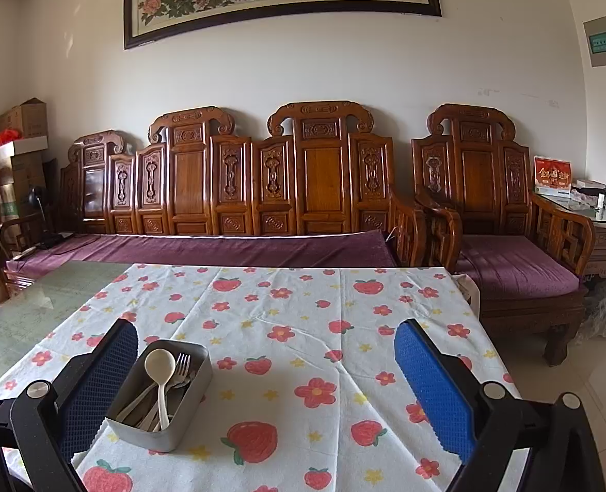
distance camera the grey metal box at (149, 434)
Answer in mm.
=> 339 millimetres
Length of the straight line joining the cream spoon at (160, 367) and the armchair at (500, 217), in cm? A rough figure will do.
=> 163 centimetres
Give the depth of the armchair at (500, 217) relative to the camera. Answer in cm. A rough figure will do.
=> 142 centimetres
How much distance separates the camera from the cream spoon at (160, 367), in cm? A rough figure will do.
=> 48 centimetres
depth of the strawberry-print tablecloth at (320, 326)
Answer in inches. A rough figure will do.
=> 27 inches
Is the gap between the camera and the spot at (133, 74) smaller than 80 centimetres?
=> no
